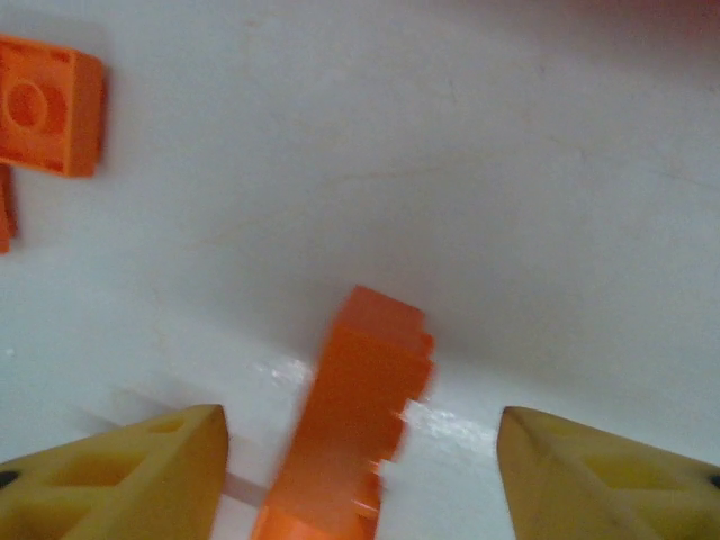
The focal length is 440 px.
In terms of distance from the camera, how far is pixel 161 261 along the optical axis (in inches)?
5.09

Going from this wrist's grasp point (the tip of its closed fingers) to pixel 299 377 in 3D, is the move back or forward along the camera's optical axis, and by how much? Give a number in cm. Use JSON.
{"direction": "forward", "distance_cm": 3.4}

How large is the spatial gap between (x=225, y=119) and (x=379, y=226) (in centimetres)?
5.0

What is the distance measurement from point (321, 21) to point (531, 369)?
10.3 cm

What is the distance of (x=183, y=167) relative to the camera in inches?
4.81

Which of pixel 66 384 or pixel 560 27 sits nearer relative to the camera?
pixel 560 27

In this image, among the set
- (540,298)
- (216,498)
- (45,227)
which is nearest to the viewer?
(216,498)

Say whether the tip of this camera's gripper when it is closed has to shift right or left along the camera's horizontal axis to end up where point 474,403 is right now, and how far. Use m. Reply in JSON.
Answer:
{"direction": "right", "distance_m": 0.030}

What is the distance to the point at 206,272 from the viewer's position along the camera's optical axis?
0.127 meters

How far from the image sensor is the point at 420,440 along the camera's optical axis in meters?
0.124

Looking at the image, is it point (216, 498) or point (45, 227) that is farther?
point (45, 227)

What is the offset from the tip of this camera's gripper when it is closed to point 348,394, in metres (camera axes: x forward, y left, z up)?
(-0.002, 0.003, 0.008)

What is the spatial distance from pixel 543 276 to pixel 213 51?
10.3 cm

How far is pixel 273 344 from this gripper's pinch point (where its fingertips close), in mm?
44

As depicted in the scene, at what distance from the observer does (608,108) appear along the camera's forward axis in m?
0.100

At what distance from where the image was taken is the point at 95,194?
5.09 inches

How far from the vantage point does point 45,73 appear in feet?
0.377

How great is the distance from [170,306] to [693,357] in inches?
5.52

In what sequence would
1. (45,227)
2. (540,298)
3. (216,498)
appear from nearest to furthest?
(216,498) → (540,298) → (45,227)

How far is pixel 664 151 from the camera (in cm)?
9.9

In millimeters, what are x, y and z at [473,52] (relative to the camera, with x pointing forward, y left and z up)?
(103, -27, 51)

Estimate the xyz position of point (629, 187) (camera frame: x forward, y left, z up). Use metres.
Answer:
(0.102, -0.063, 0.019)

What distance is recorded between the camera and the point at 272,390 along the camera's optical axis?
0.428 ft

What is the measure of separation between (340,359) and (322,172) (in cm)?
5.0

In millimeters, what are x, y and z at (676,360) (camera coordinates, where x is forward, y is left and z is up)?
(107, -78, -22)

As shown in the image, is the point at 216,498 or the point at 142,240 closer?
the point at 216,498

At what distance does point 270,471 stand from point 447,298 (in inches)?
3.04
